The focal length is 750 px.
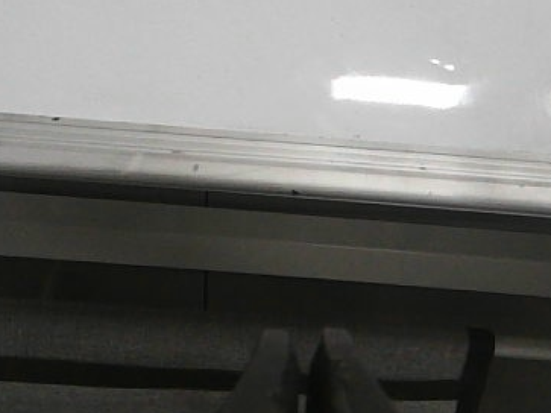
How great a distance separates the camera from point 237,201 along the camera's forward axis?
26.6 cm

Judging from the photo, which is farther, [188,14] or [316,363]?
[188,14]

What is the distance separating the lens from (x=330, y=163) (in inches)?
10.09

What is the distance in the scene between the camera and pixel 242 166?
10.17 inches

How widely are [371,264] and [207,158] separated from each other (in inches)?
3.07

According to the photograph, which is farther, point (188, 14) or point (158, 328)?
point (158, 328)

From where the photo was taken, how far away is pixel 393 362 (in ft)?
1.180

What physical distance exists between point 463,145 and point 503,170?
0.016 m

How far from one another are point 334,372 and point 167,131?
176 millimetres

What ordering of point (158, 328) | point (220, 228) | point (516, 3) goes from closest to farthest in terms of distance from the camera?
1. point (516, 3)
2. point (220, 228)
3. point (158, 328)

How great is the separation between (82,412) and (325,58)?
0.237 metres

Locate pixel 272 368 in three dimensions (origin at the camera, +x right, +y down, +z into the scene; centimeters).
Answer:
(0.0, 2.1, 9.8)

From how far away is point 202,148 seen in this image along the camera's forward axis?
258mm

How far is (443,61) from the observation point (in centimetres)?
25.3

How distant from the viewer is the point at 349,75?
0.835ft

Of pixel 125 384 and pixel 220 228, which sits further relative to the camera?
pixel 125 384

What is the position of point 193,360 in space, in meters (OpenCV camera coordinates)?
(-0.039, 0.074, 0.366)

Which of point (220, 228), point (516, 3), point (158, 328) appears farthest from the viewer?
point (158, 328)

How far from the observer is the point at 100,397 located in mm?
386

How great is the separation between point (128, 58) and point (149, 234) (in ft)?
0.216

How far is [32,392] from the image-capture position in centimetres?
38.5

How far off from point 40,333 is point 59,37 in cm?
16.1

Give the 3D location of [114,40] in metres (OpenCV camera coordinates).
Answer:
(-0.055, -0.057, 0.256)
